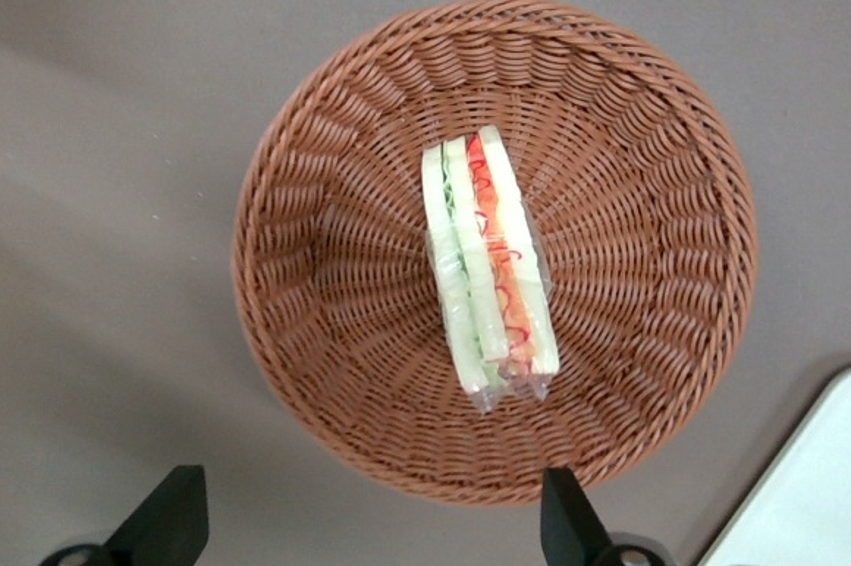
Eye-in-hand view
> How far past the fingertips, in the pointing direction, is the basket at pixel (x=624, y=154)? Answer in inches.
8 inches
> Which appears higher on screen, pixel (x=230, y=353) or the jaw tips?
pixel (x=230, y=353)
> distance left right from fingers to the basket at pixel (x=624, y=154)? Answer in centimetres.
14 centimetres to the right
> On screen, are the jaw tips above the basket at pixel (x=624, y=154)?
no
